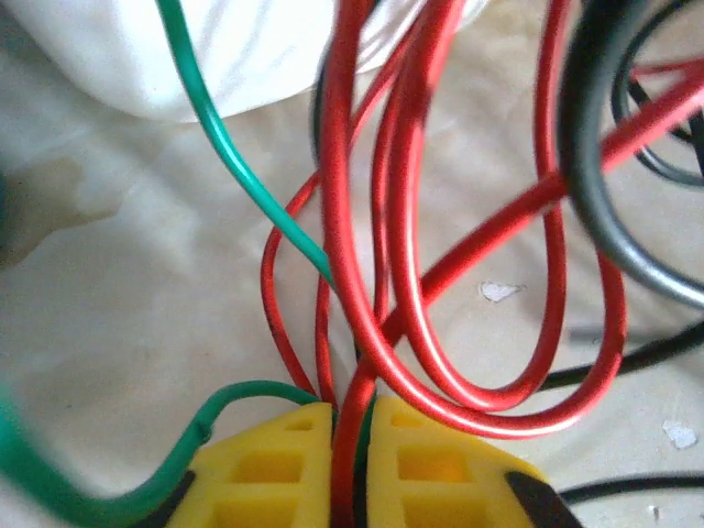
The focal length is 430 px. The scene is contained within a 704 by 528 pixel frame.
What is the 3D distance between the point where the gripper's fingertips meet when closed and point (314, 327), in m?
0.025

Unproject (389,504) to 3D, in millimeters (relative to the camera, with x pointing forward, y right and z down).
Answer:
(57, 6, 31)

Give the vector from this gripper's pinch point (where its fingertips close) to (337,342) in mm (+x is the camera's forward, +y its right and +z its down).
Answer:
(12, -3, -16)

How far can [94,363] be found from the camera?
101mm

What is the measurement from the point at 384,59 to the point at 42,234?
10.8 cm

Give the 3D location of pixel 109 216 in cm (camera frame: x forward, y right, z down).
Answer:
(11.4, -6.2, -1.4)

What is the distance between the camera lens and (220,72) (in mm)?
105

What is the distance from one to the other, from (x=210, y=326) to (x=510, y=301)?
76 millimetres

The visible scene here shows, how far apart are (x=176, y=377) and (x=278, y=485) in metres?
0.050

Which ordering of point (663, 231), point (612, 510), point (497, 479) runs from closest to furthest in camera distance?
point (497, 479) → point (612, 510) → point (663, 231)

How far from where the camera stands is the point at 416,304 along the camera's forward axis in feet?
0.198

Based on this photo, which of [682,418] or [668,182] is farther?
[668,182]

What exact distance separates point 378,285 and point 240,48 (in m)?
0.064

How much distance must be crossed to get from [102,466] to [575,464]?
10.7 centimetres

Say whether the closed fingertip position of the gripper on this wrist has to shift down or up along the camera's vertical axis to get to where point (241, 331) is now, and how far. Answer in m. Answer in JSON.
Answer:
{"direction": "up", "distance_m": 0.019}

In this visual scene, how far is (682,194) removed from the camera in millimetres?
128

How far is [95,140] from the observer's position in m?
0.121

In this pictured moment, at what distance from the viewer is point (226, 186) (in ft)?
0.390

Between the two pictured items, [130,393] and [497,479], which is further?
[130,393]

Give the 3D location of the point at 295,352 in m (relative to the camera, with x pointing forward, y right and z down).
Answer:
(0.104, -0.012, 0.020)

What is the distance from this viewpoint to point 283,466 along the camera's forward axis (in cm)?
7.3

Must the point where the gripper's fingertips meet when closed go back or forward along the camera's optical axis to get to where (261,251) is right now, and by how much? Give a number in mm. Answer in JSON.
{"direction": "forward", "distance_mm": 19}

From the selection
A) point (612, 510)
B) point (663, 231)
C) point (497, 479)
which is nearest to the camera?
point (497, 479)

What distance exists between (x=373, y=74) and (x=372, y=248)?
0.191 ft

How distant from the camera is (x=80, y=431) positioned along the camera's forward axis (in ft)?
0.314

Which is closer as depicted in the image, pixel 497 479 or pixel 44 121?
pixel 497 479

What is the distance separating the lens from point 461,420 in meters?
0.065
